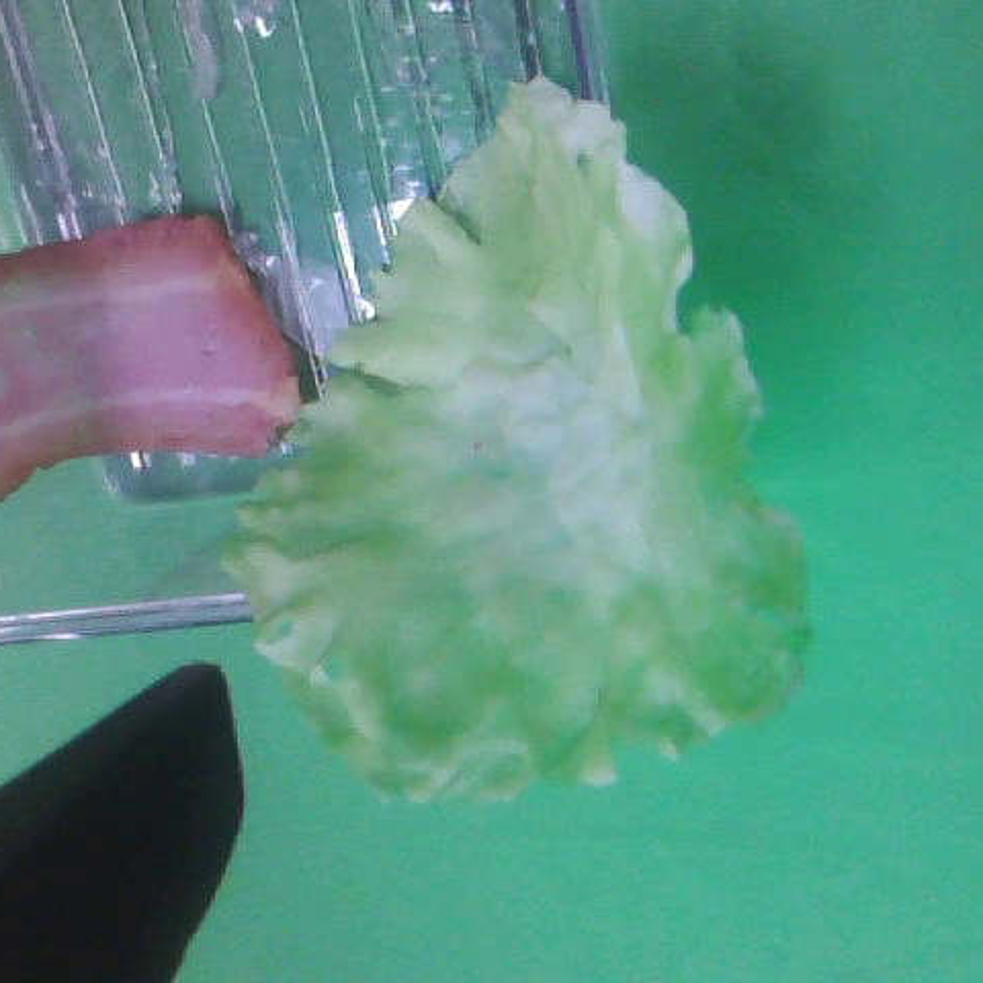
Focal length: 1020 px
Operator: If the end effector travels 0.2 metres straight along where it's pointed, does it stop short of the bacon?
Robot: No
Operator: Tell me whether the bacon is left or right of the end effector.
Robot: Left
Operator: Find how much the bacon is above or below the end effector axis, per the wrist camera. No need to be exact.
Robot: Up: 0.02 metres
